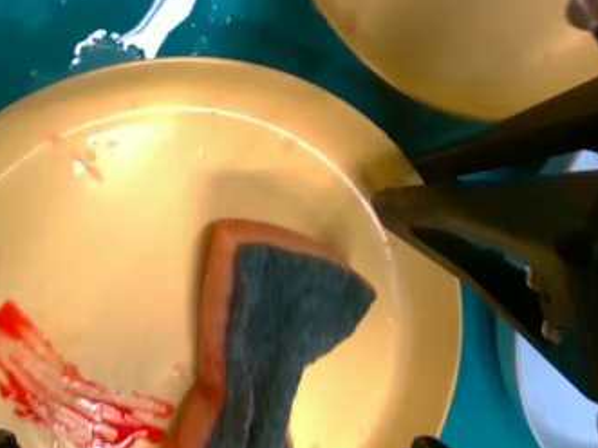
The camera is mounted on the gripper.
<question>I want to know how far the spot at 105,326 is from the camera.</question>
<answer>Its depth is about 0.173 metres.</answer>
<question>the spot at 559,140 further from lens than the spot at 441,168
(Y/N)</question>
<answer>N</answer>
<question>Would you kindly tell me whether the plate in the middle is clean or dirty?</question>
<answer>Dirty, with red smears</answer>
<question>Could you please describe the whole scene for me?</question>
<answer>A two-tone sponge rests on a yellow plate that has red smears on it, with a dark gripper reaching in from the right. Another yellow dish and a pale dish are partly visible at the edges. Everything sits on a teal surface with a wet white patch near the top left.</answer>
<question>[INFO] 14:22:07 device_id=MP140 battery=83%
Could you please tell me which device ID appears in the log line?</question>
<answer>The device ID in the log line is MP140.</answer>
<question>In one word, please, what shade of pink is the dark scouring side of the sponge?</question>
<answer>Grey</answer>
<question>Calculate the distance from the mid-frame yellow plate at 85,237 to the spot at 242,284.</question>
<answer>I'd say 0.049 metres.</answer>
